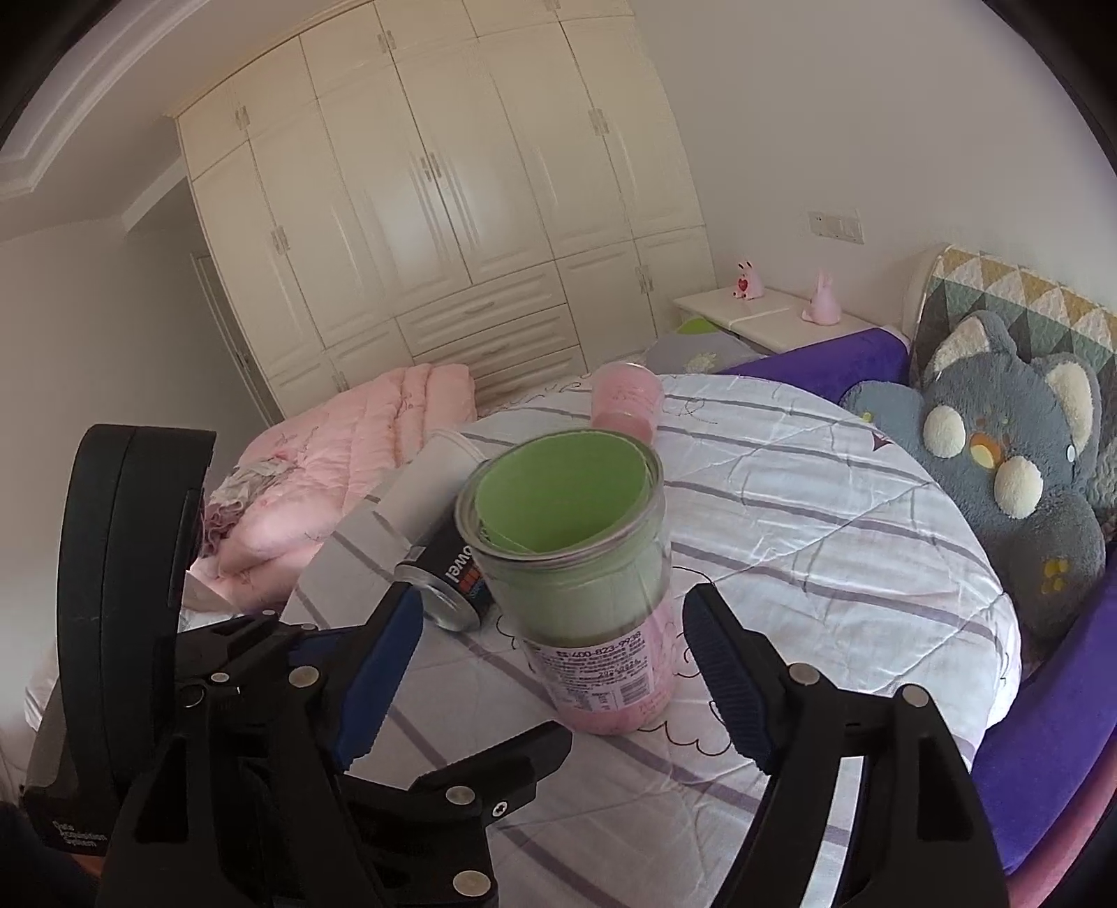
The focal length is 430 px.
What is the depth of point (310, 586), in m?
0.341
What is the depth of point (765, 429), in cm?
33.4
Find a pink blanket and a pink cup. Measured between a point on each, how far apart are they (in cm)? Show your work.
Pink blanket: at (374, 427), depth ≈ 112.6 cm
Pink cup: at (626, 401), depth ≈ 34.1 cm
Gap across the image ≈ 55.8 cm
Depth gap = 112.6 - 34.1 = 78.5 cm
Total distance = sqrt(gap across the image^2 + depth gap^2) = sqrt(55.8^2 + 78.5^2) = 96.3 cm
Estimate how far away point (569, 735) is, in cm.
11.2
